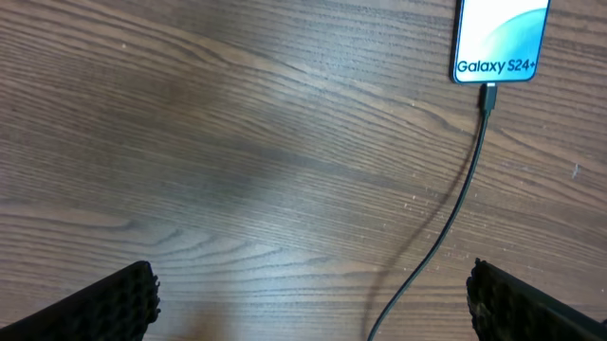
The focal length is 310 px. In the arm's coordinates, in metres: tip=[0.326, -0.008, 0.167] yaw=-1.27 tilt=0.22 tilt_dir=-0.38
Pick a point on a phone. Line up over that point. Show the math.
Phone: pixel (500, 24)
Where the gripper would land: (274, 152)
Error right in the image ~ 0.182 m
Error up in the image ~ 0.105 m
Image right, in the arm's axes = (cos(yaw), sin(yaw)) = (cos(-1.27), sin(-1.27)) = (0.296, -0.955)
Image up, in the arm's axes = (-sin(yaw), cos(yaw)) = (0.955, 0.296)
Move = error right * image right + error up * image up = 0.182 * (0.296, -0.955) + 0.105 * (0.955, 0.296) = (0.154, -0.143) m
Target = tip + move = (0.326, -0.008) + (0.154, -0.143) = (0.480, -0.151) m
Length of the move = sqrt(0.154**2 + (-0.143)**2) = 0.210 m
Lined up before the move (within 0.02 m)? 0.210 >= 0.02, so no
